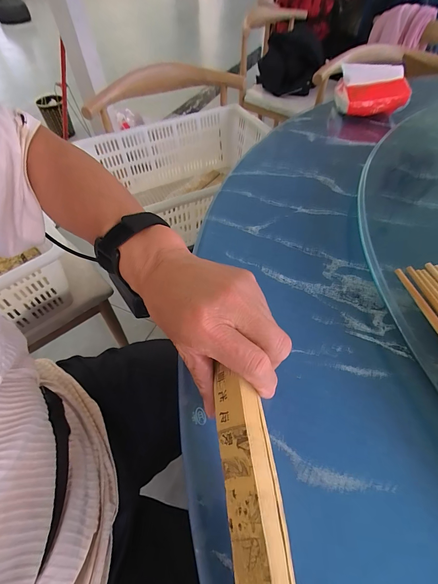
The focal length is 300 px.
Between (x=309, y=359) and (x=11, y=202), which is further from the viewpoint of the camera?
(x=11, y=202)

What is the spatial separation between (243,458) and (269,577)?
2.21 inches

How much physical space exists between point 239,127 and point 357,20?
1.44m

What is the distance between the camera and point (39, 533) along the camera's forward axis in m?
0.25

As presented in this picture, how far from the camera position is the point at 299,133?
1.821ft

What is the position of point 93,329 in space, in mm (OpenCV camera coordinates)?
(-551, 167, 1306)

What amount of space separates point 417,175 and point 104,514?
2.007ft

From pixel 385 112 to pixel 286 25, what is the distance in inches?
58.60

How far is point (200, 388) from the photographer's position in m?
0.23

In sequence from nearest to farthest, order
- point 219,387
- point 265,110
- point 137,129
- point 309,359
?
point 219,387
point 309,359
point 137,129
point 265,110

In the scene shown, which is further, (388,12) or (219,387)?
(388,12)

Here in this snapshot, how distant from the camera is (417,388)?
0.849ft

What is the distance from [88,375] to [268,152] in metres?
0.47

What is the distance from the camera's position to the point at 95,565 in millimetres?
311

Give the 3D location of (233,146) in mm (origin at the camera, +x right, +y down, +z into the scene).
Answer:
(48, -497, 1011)

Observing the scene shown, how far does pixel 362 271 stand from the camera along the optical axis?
0.34 m

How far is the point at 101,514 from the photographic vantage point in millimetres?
338

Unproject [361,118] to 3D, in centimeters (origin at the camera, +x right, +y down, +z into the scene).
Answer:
(27.5, -33.3, 57.0)

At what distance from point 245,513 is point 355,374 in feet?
0.50

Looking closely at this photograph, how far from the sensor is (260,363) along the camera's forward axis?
19.4 cm

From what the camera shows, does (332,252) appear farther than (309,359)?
Yes

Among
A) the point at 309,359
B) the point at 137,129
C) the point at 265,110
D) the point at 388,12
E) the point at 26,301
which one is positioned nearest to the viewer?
the point at 309,359

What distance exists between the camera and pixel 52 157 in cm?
31.6
